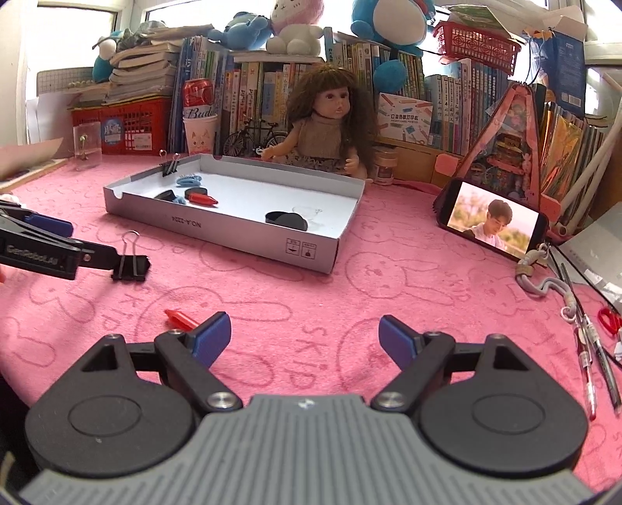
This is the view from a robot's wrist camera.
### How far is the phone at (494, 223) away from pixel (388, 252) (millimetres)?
188 millimetres

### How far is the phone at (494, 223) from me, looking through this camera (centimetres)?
35.1 centimetres

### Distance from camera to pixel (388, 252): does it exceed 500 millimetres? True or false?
False

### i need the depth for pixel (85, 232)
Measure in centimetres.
26.4 centimetres

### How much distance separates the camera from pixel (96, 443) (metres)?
0.034 metres

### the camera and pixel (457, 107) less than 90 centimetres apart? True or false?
True

